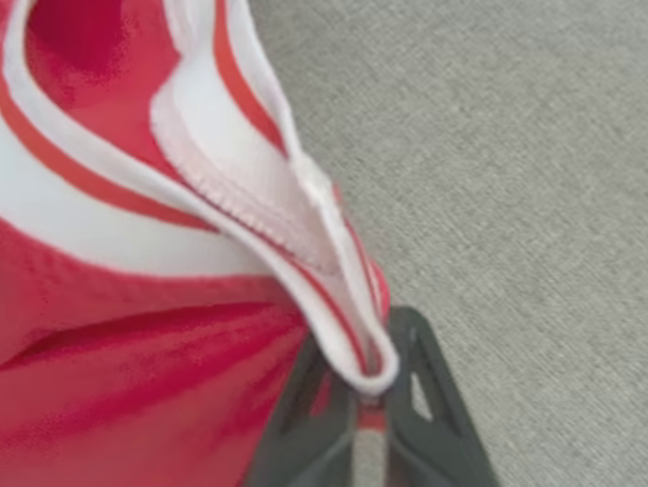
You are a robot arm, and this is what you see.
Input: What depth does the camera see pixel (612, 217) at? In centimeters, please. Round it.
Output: Roughly 24 centimeters.
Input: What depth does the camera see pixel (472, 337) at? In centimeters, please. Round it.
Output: Roughly 22 centimeters.
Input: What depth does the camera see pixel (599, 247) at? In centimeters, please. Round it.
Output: Roughly 24 centimeters.
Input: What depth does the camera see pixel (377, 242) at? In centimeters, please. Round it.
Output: Roughly 22 centimeters.
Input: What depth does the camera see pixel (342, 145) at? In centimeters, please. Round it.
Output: Roughly 23 centimeters.
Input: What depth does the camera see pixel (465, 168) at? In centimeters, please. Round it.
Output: Roughly 24 centimeters.
